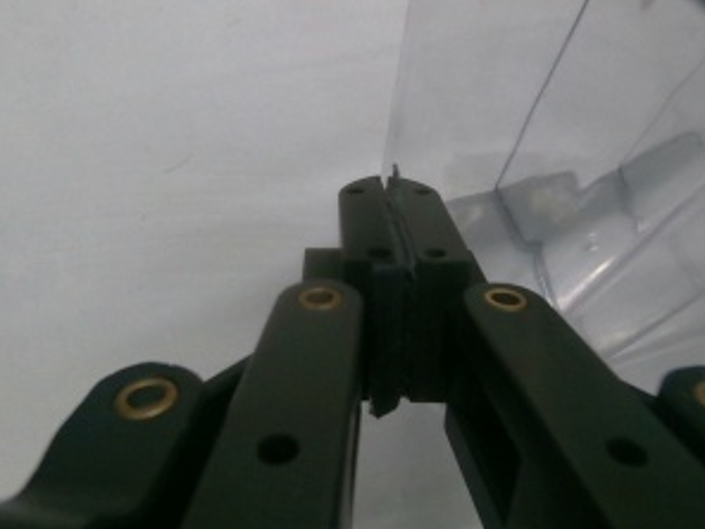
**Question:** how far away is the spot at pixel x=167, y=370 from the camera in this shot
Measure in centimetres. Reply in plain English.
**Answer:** The depth of the spot at pixel x=167, y=370 is 6.7 centimetres.

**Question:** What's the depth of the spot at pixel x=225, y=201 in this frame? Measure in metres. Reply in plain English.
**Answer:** The range from the camera to the spot at pixel x=225, y=201 is 0.149 metres.

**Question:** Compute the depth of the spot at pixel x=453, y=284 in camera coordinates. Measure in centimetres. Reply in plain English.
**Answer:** The z-distance from the camera to the spot at pixel x=453, y=284 is 8.8 centimetres.

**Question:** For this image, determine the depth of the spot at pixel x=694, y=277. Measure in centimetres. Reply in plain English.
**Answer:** In this image, the depth of the spot at pixel x=694, y=277 is roughly 15.5 centimetres.

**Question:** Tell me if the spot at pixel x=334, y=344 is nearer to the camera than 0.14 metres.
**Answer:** yes

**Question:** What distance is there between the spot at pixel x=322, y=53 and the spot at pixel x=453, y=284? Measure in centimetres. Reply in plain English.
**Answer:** The distance from the spot at pixel x=322, y=53 to the spot at pixel x=453, y=284 is 12.7 centimetres.

